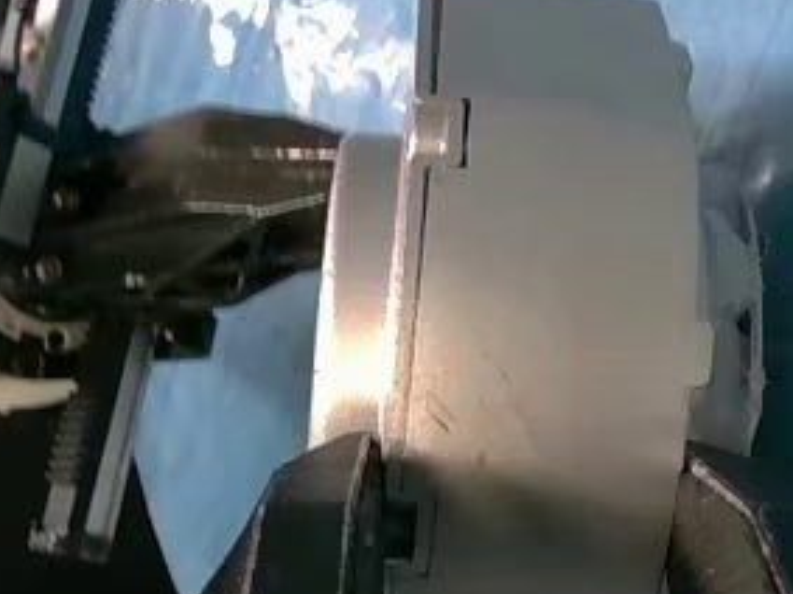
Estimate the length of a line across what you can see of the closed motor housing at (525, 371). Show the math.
True span ≈ 4.1 cm
Edge pixels: (314, 357), (759, 388)
Span in the image = √((759 - 314)² + (388 - 357)²) = 446 px
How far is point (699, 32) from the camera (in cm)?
15.7
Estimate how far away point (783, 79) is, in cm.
14.2
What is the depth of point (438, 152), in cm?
9.5
